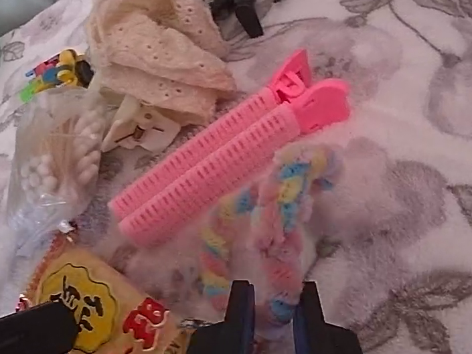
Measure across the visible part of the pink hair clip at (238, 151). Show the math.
Actual size: about 10.1 cm
Edge pixels: (130, 238), (328, 79)
Apparent size = sqrt((328 - 130)^2 + (238 - 79)^2) = 254 px
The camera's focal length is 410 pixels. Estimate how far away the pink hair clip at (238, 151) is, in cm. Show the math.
Depth = focal length * actual size / apparent size = 410 * 10.1 / 254 = 16.3 cm
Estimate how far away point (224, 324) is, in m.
0.101
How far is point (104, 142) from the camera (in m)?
0.177
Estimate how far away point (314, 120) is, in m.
0.170
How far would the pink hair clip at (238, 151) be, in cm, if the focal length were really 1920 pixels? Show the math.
Depth = focal length * actual size / apparent size = 1920 * 10.1 / 254 = 76.3 cm
